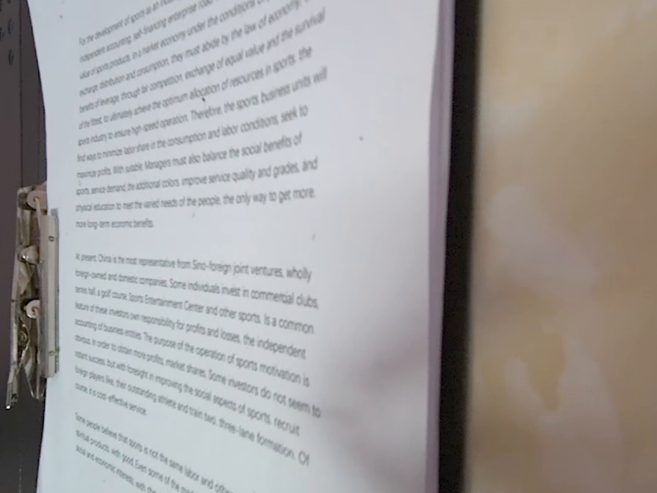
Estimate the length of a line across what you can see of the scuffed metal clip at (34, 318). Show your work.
Actual size: about 9.7 cm
Edge pixels: (31, 396), (41, 184)
Size in pixels = sqrt((41 - 31)^2 + (396 - 184)^2) = 212 px
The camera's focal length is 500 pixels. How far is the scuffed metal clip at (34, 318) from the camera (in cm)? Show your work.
Distance from the camera = focal length * actual size / size in pixels = 500 * 9.7 / 212 = 22.9 cm
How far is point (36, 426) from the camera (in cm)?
24.5
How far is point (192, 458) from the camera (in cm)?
16.4
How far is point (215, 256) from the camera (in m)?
0.155
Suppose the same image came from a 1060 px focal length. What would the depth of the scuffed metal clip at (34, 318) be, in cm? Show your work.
Distance from the camera = focal length * actual size / size in pixels = 1060 * 9.7 / 212 = 48.5 cm
